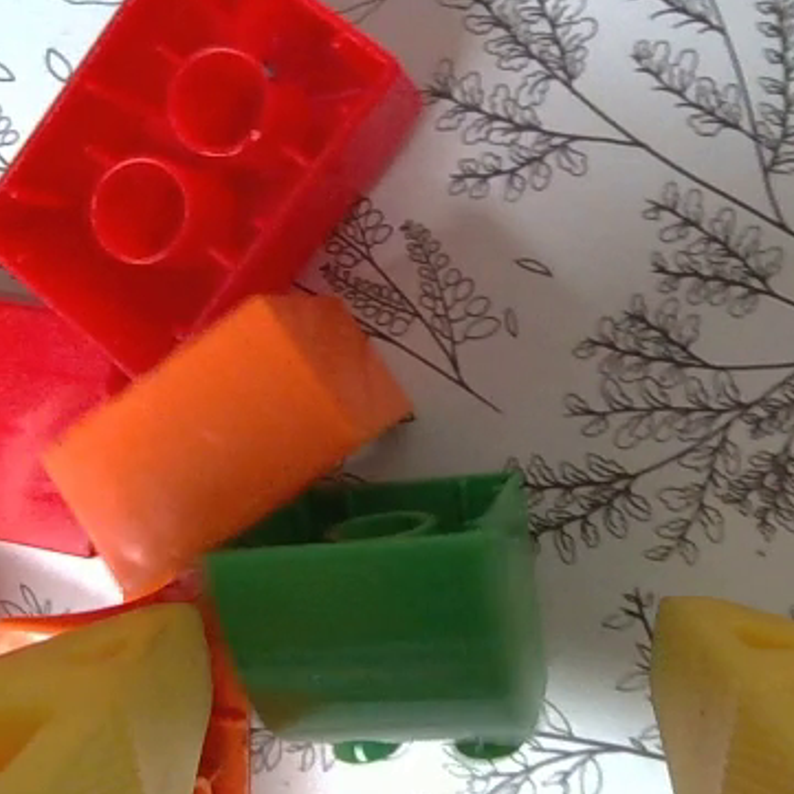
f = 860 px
Prompt: If the photo is trimmed a little at a time from the bottom, which of the orange brick seen at (227, 434) or the small green lego seen at (381, 632) gets cut off first?
[A] the small green lego
[B] the orange brick
Response: [A]

Prompt: If the robot exchanged the positions of the orange brick seen at (227, 434) and the small green lego seen at (381, 632), would the small green lego seen at (381, 632) appear on the right or left of the orange brick seen at (227, 434)?
[A] right
[B] left
Response: [B]

Prompt: With y growing downward, would a filter keeping objects whose y is smaller than the y of the orange brick seen at (227, 434) keep the small green lego seen at (381, 632)?
[A] no
[B] yes
Response: [A]

Prompt: If the orange brick seen at (227, 434) were exchanged with the small green lego seen at (381, 632), would the orange brick seen at (227, 434) have to travel rightward in the camera's view?
[A] no
[B] yes
Response: [B]

